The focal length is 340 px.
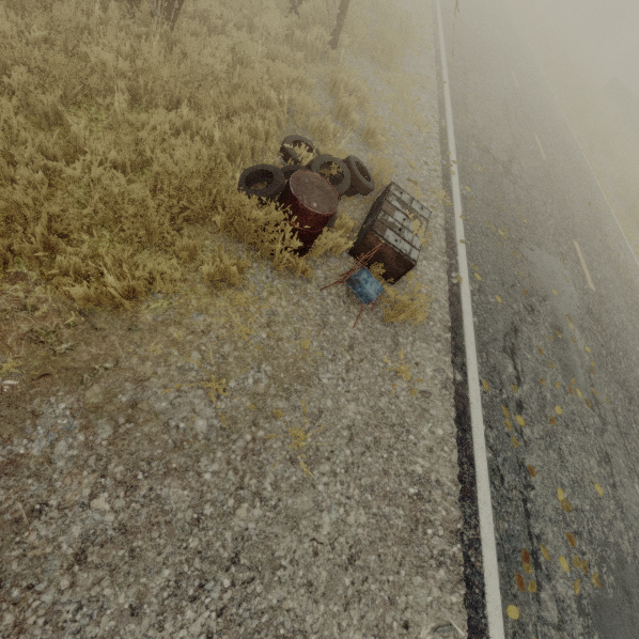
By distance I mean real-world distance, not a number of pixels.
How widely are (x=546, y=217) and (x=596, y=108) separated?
19.3m

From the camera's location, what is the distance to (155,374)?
291 centimetres

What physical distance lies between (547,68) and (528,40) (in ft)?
11.4

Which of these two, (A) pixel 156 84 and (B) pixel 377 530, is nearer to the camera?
(B) pixel 377 530

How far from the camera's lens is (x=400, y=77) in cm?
805

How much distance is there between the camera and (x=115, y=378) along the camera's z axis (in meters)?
2.80

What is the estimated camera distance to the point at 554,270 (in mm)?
6809

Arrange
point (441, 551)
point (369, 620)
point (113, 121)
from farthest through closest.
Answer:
point (113, 121)
point (441, 551)
point (369, 620)

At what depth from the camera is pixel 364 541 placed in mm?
3052

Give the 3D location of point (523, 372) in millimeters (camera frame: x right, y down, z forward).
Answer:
(2904, 750, 4892)

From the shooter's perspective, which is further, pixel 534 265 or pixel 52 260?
pixel 534 265

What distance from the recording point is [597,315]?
6.78 m

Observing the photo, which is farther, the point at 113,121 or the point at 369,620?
the point at 113,121

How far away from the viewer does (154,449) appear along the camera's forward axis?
264 centimetres

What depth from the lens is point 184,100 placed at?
4422 mm

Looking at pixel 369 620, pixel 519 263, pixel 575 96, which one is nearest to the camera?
pixel 369 620

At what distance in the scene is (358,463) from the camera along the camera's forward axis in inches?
132

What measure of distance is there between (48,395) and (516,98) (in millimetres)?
15297

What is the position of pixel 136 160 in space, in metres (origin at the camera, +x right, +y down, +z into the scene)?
(-2.05, -1.78, 3.80)

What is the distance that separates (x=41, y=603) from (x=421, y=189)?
693 centimetres

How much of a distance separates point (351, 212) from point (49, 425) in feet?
14.0

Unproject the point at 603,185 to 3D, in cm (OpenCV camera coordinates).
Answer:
(1052, -498, 1260)
